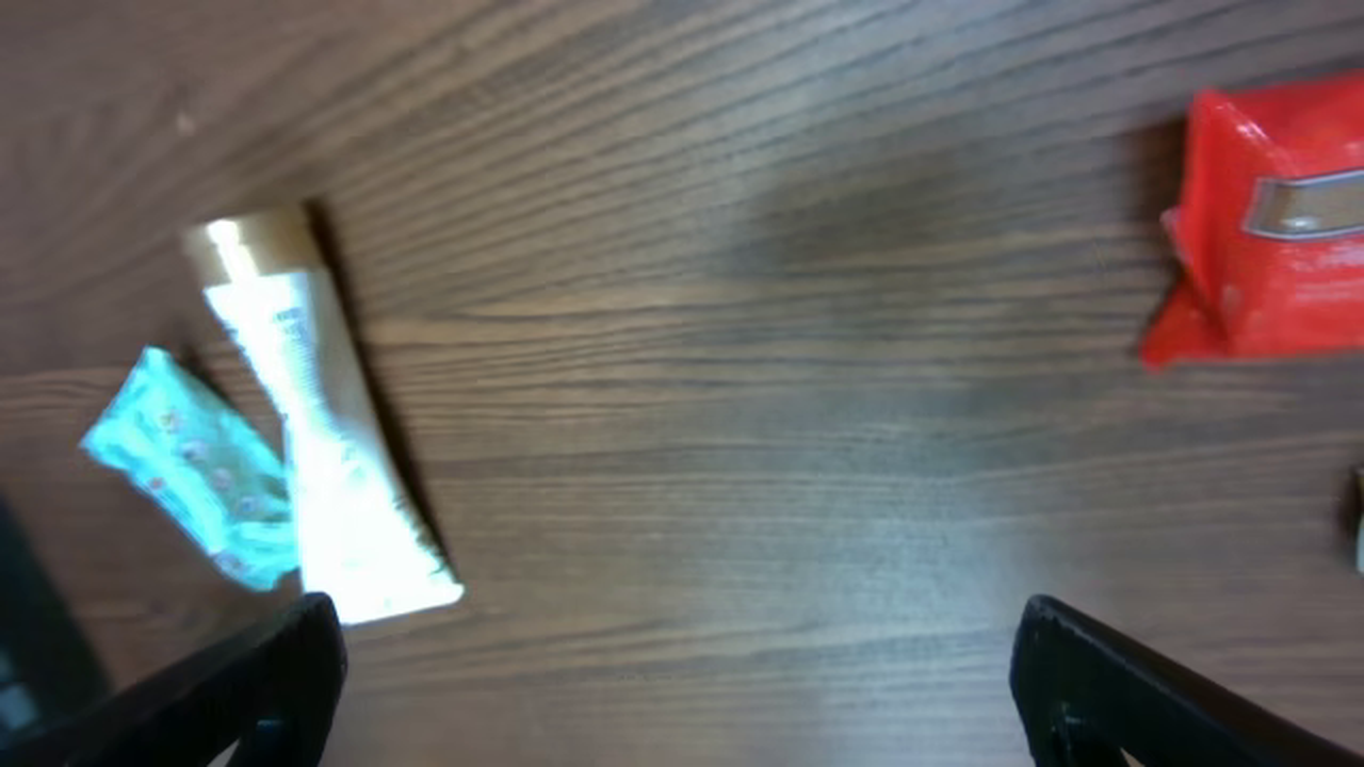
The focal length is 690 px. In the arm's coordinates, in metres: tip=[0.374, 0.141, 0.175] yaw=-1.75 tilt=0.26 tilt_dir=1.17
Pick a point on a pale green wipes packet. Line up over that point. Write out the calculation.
Pale green wipes packet: at (173, 437)
Going straight down, the gripper lands at: (803, 301)
Error right in the picture ≈ -0.303 m
Error up in the picture ≈ -0.085 m
Picture right, in the arm's axes = (cos(yaw), sin(yaw)) = (cos(-1.75), sin(-1.75)) = (-0.178, -0.984)
Picture up, in the arm's axes = (-sin(yaw), cos(yaw)) = (0.984, -0.178)
Move = error right × picture right + error up × picture up = -0.303 × (-0.178, -0.984) + (-0.085) × (0.984, -0.178) = (-0.030, 0.313) m
Goal = tip + move = (0.374, 0.141) + (-0.030, 0.313) = (0.344, 0.454) m
Distance to move = √((-0.030)² + 0.313²) = 0.314 m
Lined up before moving (within 0.02 m)? 0.314 ≥ 0.02, so no
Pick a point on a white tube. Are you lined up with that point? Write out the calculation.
White tube: at (371, 561)
Going straight down, the gripper lands at: (803, 301)
Error right in the picture ≈ -0.197 m
Error up in the picture ≈ -0.138 m
Picture right, in the arm's axes = (cos(yaw), sin(yaw)) = (cos(-1.75), sin(-1.75)) = (-0.178, -0.984)
Picture up, in the arm's axes = (-sin(yaw), cos(yaw)) = (0.984, -0.178)
Move = error right × picture right + error up × picture up = -0.197 × (-0.178, -0.984) + (-0.138) × (0.984, -0.178) = (-0.101, 0.218) m
Goal = tip + move = (0.374, 0.141) + (-0.101, 0.218) = (0.273, 0.359) m
Distance to move = √((-0.101)² + 0.218²) = 0.240 m
Lined up (within 0.02 m)? 0.240 ≥ 0.02, so no
